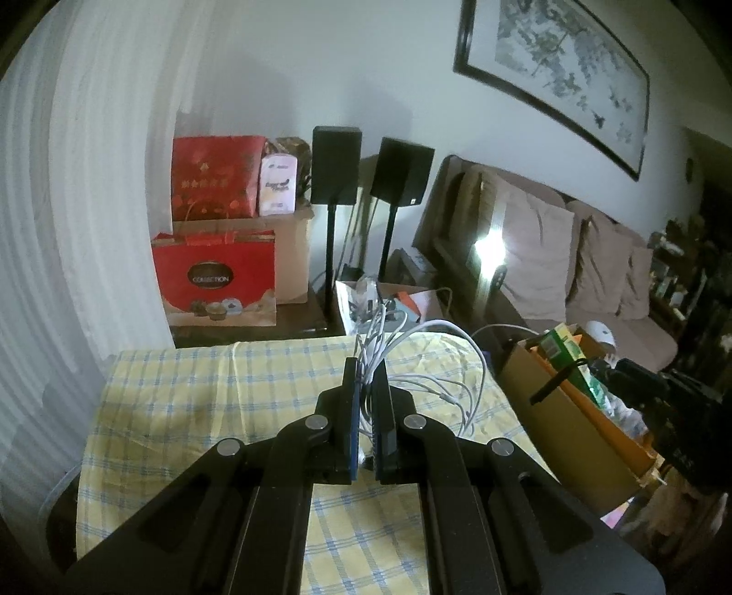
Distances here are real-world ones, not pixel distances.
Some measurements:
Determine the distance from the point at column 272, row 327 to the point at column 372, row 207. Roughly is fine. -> about 65 centimetres
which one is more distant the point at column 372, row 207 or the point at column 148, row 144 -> the point at column 372, row 207
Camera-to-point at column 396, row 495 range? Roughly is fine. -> about 24 centimetres
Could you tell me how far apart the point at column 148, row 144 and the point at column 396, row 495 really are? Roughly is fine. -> about 77 centimetres
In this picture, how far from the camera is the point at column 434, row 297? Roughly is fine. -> about 90 centimetres
